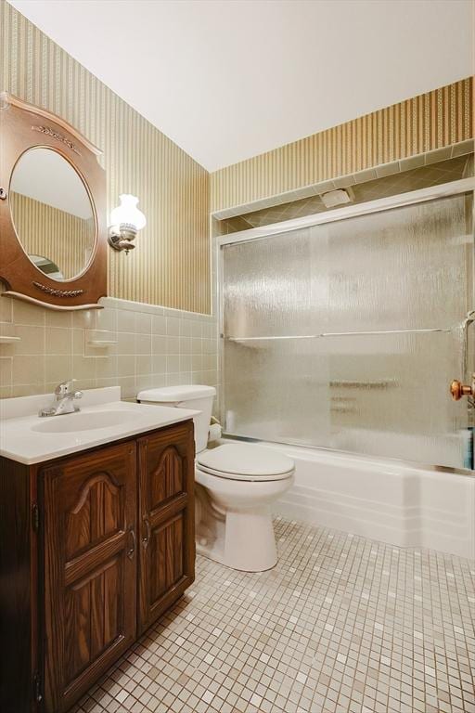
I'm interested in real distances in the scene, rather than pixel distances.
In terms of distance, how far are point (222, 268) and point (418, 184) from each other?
144cm

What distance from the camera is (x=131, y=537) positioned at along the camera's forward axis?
3.41 ft

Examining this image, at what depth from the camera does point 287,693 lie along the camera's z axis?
0.98 metres

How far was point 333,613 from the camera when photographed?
1.29 metres

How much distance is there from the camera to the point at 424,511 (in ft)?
5.72

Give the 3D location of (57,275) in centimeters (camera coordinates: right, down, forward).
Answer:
(-75, -34, 139)

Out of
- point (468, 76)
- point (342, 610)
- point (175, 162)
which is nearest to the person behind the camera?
point (342, 610)

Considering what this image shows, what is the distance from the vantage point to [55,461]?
2.73 ft

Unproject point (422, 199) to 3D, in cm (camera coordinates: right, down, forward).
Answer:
(102, -87, 185)

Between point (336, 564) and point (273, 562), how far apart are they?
300 millimetres

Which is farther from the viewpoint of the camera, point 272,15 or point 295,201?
point 295,201

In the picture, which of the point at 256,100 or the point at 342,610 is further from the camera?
the point at 256,100

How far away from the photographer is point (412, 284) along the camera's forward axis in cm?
190

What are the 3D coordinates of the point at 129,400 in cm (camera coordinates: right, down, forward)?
(-56, 23, 175)

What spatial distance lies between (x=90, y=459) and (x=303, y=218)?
1.93m

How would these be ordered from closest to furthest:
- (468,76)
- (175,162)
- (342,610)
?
1. (342,610)
2. (468,76)
3. (175,162)

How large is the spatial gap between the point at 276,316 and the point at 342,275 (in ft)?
1.68

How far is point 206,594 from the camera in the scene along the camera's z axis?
1392 millimetres

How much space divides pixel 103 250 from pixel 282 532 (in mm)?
1758

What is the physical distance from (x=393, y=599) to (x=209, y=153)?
262 cm

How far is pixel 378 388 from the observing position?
2.00 m

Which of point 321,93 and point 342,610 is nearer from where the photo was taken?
point 342,610

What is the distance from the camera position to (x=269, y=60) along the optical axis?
1.56 meters
